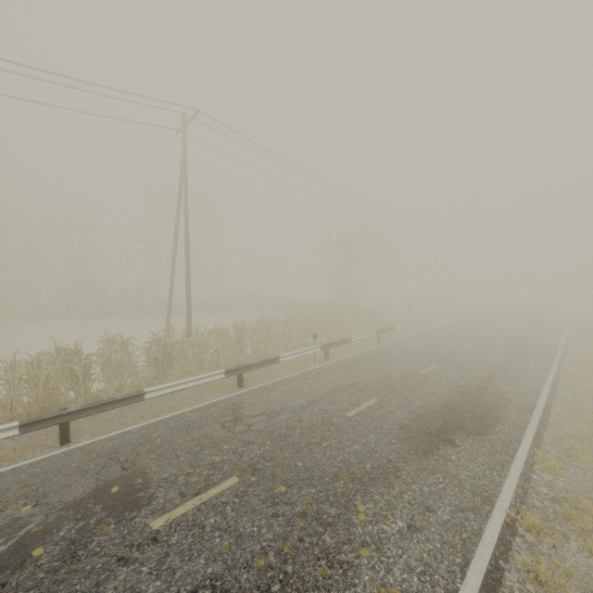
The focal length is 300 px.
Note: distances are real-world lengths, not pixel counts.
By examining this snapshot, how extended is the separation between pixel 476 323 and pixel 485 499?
71.4 ft

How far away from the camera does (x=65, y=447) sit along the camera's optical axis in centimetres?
671

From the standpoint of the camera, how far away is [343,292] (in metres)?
29.5

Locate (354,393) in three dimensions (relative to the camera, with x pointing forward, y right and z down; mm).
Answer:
(9625, 1880, 3143)

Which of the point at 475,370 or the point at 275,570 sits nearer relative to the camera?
the point at 275,570

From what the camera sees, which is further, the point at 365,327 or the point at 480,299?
the point at 480,299

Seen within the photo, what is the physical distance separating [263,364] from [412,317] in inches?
752

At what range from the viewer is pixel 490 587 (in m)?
3.85

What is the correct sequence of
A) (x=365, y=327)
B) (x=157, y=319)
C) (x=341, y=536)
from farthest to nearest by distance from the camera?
1. (x=157, y=319)
2. (x=365, y=327)
3. (x=341, y=536)

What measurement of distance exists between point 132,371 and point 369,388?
8.99 m

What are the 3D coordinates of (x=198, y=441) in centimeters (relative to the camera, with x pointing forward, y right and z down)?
(682, -225, 334)

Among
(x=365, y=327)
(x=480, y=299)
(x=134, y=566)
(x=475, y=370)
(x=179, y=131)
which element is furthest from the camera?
(x=480, y=299)

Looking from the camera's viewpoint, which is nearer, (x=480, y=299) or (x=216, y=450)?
(x=216, y=450)

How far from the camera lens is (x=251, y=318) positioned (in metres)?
29.1

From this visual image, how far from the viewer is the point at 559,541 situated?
4629mm

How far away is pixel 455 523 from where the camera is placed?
4719 millimetres

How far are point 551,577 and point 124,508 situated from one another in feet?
20.6

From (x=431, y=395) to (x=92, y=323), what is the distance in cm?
2704

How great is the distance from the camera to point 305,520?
4.66 meters

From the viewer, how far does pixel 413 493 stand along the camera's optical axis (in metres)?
5.32
